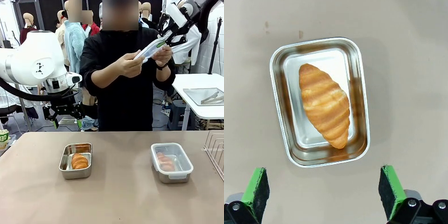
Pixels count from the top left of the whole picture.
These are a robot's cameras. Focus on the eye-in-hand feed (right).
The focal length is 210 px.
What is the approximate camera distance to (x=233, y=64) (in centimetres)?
30.9

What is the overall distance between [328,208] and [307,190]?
0.215 feet

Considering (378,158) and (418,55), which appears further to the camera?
(378,158)

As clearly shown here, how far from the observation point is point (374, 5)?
0.310 m

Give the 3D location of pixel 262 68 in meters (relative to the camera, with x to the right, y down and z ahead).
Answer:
(-0.118, -0.072, 0.317)

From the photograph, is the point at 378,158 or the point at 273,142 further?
the point at 378,158

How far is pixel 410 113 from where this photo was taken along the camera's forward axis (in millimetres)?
362

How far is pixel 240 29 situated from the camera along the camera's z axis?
0.297m

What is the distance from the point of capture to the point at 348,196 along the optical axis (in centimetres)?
39.4

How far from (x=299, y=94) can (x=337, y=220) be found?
0.284 metres

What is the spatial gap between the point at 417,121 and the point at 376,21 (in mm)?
193

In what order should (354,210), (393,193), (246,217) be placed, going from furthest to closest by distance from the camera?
(354,210), (393,193), (246,217)

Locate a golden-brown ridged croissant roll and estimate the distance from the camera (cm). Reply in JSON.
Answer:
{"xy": [325, 105], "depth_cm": 29.7}

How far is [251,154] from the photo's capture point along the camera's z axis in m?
0.351

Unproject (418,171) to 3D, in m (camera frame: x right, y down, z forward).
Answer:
(0.174, 0.122, 0.397)

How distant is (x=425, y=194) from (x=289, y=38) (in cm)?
42.4

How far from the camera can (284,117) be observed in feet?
1.068

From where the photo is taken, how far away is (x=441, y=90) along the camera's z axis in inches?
14.10
